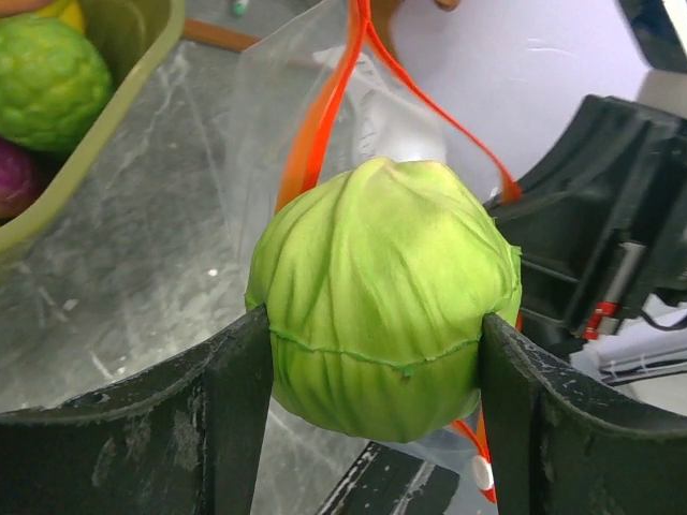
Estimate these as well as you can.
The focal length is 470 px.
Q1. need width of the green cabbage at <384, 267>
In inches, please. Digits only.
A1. 2.7

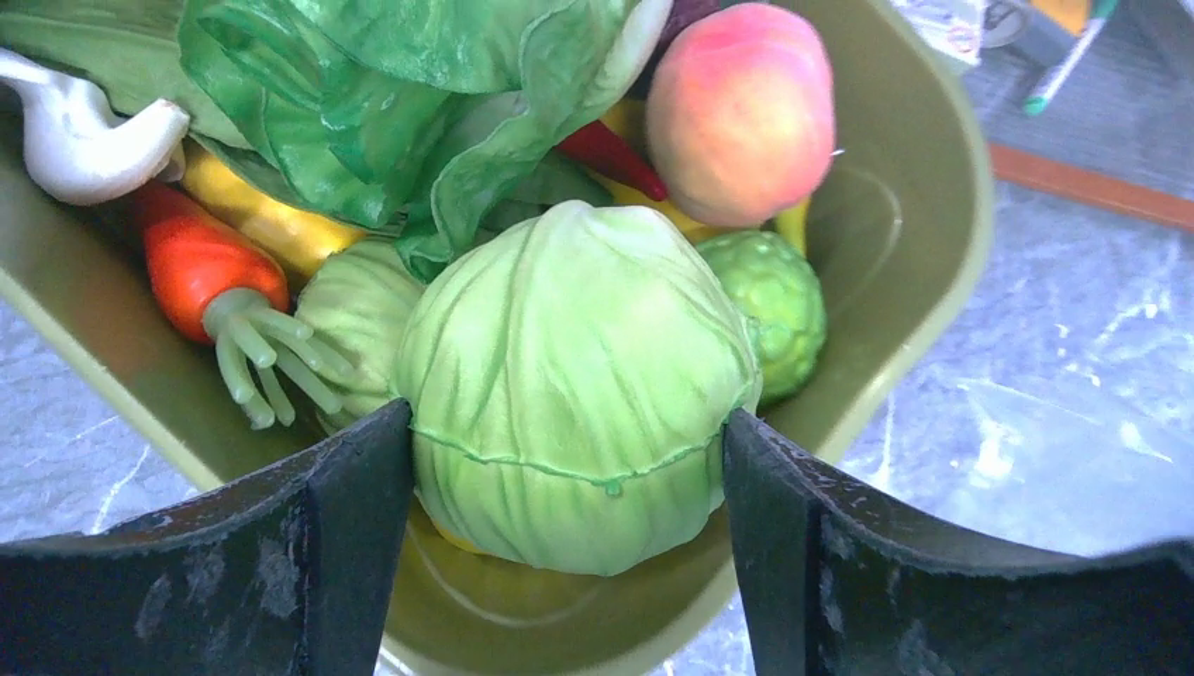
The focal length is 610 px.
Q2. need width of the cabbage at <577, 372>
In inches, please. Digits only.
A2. 3.2

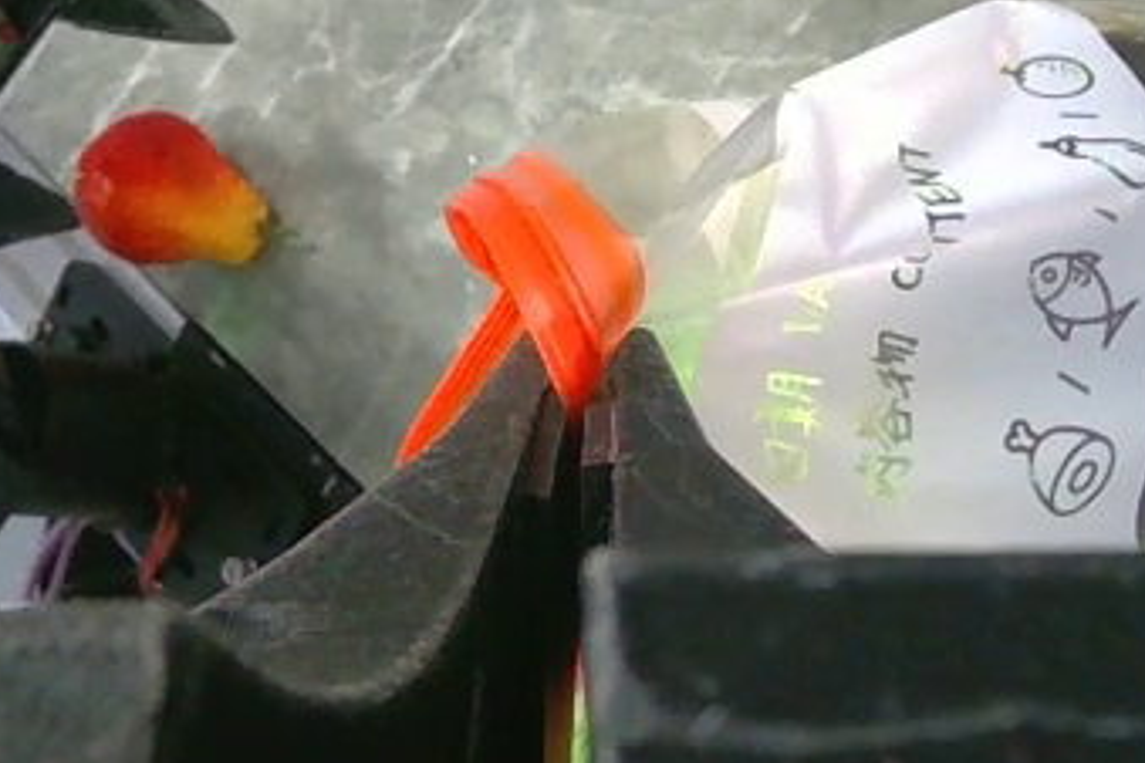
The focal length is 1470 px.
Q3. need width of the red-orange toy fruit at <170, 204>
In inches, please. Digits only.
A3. 2.7

